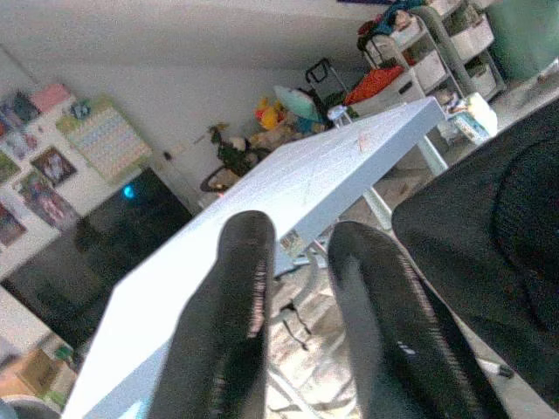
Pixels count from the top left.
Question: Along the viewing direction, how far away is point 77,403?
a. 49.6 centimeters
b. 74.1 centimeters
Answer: a

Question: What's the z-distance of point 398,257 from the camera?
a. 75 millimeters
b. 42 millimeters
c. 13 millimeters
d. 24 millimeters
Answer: a

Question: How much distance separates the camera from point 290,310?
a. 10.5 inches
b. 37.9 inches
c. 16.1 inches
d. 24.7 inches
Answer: b

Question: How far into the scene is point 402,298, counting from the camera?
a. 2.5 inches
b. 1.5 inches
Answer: a

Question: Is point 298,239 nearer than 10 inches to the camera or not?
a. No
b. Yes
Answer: a

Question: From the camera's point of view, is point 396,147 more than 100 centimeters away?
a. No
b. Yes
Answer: a

